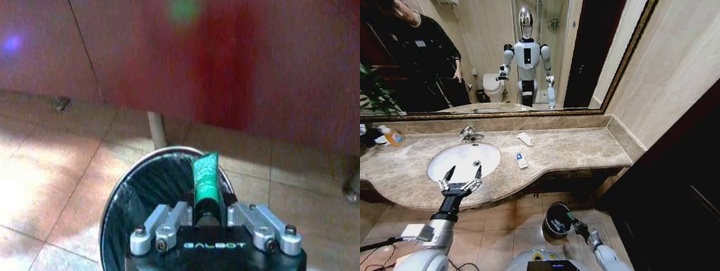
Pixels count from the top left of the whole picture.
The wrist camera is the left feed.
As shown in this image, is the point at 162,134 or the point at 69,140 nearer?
the point at 162,134

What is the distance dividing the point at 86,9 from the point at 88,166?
45.7 centimetres

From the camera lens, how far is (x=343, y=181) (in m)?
0.641

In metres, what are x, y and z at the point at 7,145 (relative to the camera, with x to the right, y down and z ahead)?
(-0.683, 0.029, 0.931)

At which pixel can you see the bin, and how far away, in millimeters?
(145,198), 477 millimeters

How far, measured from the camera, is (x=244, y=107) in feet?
1.657

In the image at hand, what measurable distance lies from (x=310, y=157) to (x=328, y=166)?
52 mm

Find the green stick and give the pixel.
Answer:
(206,179)

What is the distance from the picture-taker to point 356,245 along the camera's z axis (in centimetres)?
55.4

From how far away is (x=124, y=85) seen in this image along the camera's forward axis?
1.963ft

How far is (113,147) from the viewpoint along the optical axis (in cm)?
86.1

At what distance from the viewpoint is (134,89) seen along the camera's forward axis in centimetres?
59.3

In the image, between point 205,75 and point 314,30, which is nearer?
point 314,30

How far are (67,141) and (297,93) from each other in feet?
2.720

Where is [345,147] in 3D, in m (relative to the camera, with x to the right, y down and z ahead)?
(0.368, 0.019, 0.473)

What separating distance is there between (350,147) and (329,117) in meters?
0.083

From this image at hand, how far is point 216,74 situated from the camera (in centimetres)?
48.2

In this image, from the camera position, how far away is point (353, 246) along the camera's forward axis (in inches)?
21.88

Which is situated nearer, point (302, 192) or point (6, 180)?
point (302, 192)
